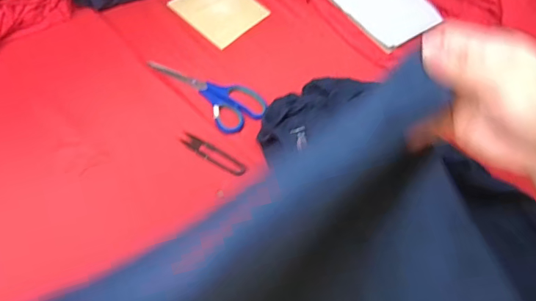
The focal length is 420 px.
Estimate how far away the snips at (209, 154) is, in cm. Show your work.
Opposite edges: (181, 137), (245, 173)
Actual span ≈ 9.6 cm
Apparent span = √((245 - 181)² + (173 - 137)²) = 73 px
Distance = focal length × actual span / apparent span = 420 × 9.6 / 73 = 55.2 cm
